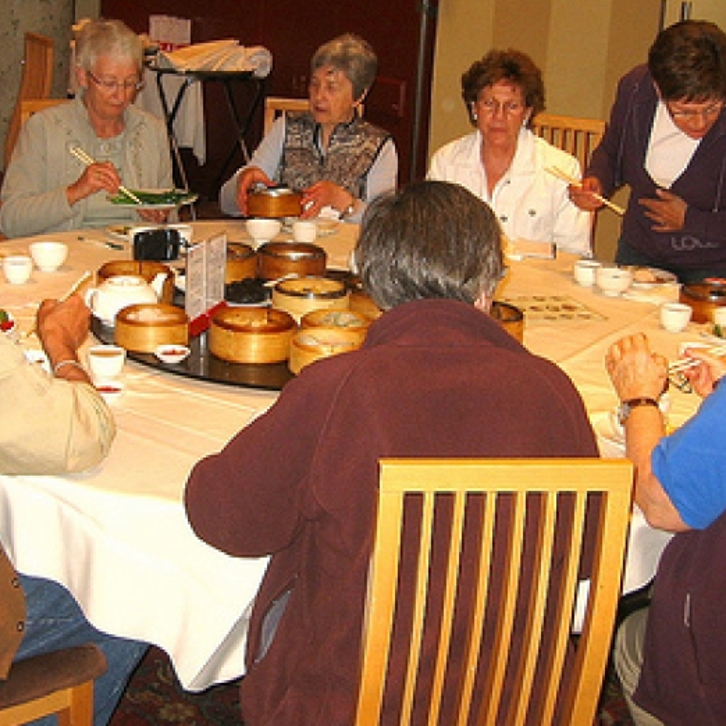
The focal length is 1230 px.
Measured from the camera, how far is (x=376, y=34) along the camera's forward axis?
6.54 meters

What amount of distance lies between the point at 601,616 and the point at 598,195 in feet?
7.51

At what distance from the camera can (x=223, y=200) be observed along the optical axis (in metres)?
4.16

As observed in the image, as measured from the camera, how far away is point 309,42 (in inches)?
279

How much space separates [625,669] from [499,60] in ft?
6.98

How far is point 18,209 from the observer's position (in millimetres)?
3511

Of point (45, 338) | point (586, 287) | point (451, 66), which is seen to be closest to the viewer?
point (45, 338)

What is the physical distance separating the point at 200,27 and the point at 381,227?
6.53m

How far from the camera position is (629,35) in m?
5.54

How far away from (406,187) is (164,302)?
3.34ft

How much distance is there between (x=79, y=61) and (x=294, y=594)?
2.37 m

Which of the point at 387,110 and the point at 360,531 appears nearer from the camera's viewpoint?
the point at 360,531

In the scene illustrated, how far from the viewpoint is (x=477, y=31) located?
20.1 ft

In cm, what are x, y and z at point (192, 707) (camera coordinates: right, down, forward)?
(-36, 73, 262)

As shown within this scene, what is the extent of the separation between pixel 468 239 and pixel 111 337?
1.00 m

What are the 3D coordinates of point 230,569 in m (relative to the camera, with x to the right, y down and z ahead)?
(-0.19, 0.30, 1.78)

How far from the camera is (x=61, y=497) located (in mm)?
1816

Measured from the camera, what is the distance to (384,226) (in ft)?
5.65

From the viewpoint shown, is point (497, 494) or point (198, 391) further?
point (198, 391)

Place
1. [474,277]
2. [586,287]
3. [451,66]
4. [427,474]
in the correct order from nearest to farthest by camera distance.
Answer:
[427,474] → [474,277] → [586,287] → [451,66]

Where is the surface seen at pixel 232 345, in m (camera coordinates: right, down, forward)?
(-0.24, -0.03, 2.31)

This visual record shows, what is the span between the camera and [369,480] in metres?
1.47
